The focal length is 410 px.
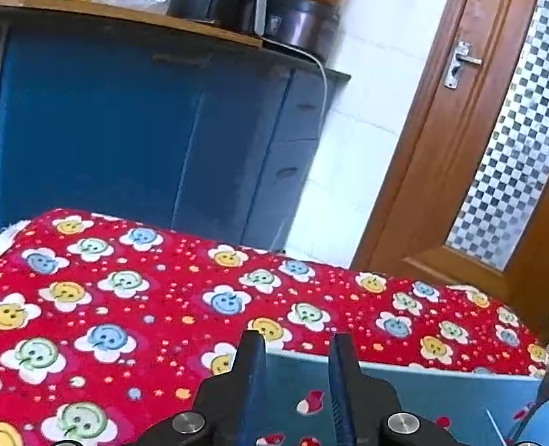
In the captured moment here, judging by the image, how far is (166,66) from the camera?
2.357 feet

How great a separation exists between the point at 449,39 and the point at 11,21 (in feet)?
4.355

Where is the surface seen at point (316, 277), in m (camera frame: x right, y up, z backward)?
(0.043, -0.056, -0.423)

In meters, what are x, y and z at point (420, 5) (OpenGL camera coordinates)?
(0.511, 0.792, -1.275)

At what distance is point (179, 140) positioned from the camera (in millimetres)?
861

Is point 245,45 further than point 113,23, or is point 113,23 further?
point 245,45

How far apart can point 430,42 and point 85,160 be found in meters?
1.208

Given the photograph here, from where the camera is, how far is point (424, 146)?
1393 millimetres

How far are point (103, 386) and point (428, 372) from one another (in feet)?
0.603

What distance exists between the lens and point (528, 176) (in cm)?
124.5

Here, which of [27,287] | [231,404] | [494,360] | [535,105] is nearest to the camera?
[231,404]

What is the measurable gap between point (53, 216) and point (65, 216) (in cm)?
1.3

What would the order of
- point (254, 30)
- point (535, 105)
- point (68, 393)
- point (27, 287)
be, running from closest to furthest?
point (68, 393) < point (27, 287) < point (254, 30) < point (535, 105)

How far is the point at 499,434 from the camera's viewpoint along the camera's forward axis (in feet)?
0.528

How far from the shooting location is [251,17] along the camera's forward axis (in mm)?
1055

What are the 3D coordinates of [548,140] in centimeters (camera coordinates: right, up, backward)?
(94.0, 29.7, -118.1)

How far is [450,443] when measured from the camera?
0.223ft

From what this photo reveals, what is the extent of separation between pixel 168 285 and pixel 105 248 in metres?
0.074

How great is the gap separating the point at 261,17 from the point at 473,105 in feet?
2.545

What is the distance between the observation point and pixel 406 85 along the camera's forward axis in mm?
1376

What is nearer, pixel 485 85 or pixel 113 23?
pixel 113 23

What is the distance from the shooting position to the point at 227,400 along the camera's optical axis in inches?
3.45

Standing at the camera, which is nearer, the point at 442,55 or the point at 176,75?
the point at 176,75
